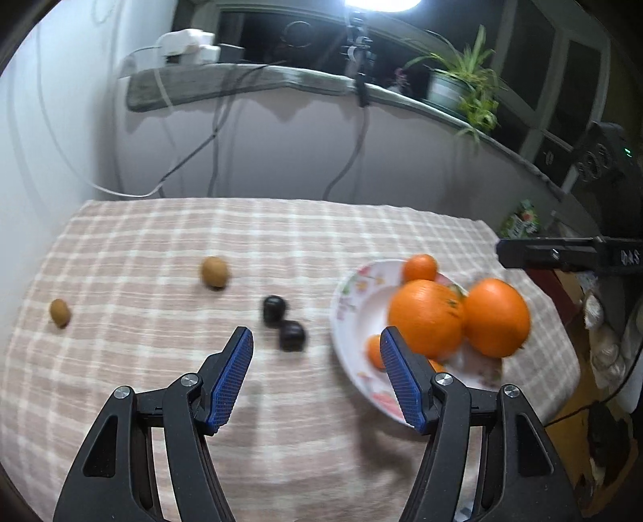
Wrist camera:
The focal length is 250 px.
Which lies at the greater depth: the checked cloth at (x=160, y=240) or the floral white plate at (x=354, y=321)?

checked cloth

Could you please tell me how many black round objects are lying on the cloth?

Two black objects

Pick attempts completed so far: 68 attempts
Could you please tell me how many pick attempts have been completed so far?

So far, 68 pick attempts have been completed.

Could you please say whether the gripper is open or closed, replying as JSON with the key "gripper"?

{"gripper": "open"}

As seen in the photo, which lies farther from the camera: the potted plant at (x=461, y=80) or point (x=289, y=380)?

potted plant at (x=461, y=80)

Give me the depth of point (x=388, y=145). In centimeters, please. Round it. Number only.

48

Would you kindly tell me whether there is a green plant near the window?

Yes, there is a green plant near the window.

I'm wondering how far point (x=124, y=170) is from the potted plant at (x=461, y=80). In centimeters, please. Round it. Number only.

80

